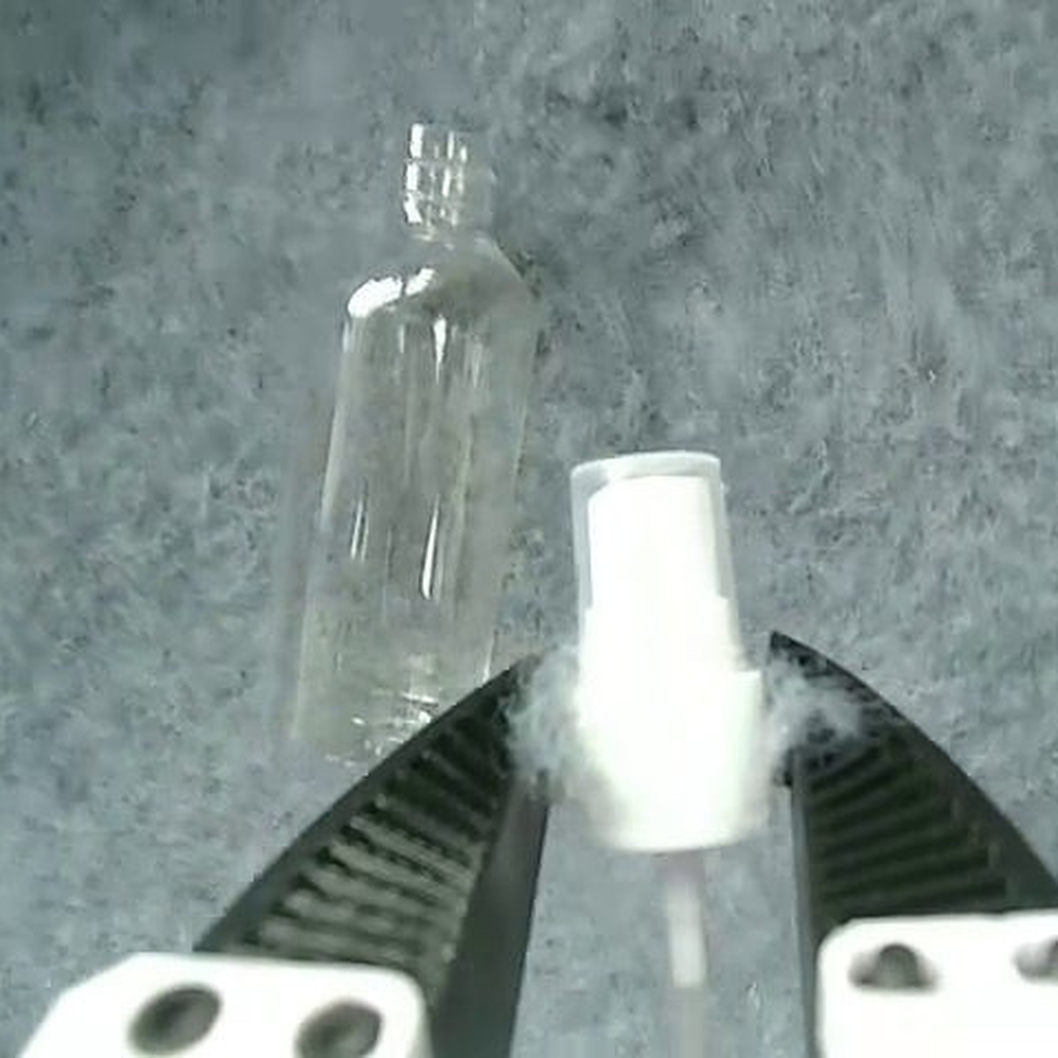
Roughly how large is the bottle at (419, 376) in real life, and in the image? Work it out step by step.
True size: about 13.2 cm
Edges: (363, 759), (455, 133)
Size in the image = sqrt((455 - 363)^2 + (759 - 133)^2) = 633 px
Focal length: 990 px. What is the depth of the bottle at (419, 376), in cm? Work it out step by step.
Depth = focal length * true size / size in the image = 990 * 13.2 / 633 = 20.6 cm
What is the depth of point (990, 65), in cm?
17.9
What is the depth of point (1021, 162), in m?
0.181
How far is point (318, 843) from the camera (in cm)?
9.3
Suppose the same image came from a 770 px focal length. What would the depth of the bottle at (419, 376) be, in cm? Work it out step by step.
Depth = focal length * true size / size in the image = 770 * 13.2 / 633 = 16.1 cm
